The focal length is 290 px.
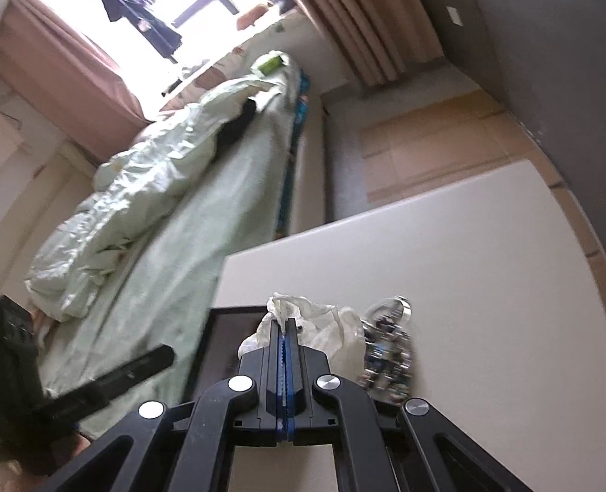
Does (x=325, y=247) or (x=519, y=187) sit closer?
(x=519, y=187)

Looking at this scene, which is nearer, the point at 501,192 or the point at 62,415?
the point at 62,415

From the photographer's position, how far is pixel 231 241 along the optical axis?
0.481 meters

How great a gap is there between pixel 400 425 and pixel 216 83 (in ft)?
6.328

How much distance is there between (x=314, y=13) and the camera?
1.095 m

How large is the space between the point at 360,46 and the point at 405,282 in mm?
1461

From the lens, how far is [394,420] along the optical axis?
0.067m

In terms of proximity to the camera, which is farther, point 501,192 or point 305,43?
point 305,43

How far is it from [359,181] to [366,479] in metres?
1.110

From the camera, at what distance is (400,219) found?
0.987ft

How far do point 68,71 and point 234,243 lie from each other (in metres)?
2.053

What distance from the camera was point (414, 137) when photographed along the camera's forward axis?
1.066 m

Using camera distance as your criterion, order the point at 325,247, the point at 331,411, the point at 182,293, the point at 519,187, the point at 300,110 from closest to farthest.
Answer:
the point at 331,411 → the point at 519,187 → the point at 325,247 → the point at 182,293 → the point at 300,110

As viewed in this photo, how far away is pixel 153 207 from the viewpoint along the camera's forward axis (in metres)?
0.723

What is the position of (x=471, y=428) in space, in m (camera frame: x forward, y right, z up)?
(0.149, 0.126, -0.129)

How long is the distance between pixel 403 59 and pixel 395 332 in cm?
161.6

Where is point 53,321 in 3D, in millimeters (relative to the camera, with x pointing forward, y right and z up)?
(930, -1174, -352)

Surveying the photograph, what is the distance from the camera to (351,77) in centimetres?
138.7

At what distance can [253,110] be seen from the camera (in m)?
0.807

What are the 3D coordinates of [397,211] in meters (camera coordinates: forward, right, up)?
(0.310, 0.108, 0.039)

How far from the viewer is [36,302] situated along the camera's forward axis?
89.4 cm

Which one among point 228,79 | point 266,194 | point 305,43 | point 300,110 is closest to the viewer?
point 266,194

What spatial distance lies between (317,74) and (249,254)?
4.974 ft
